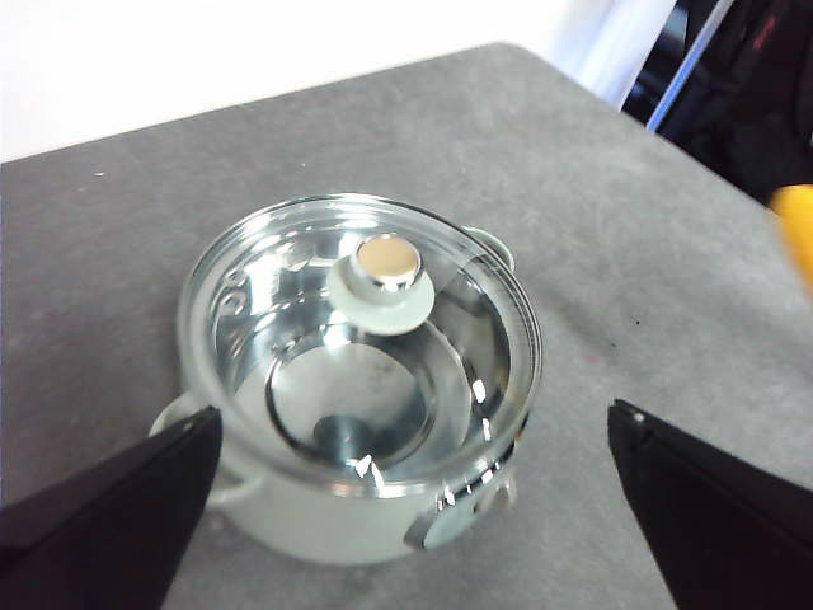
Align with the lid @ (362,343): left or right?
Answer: left
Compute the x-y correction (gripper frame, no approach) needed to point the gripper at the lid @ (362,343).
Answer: left by 4.8 cm, down by 14.2 cm
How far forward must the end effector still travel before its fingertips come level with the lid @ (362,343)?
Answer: about 35.9 cm
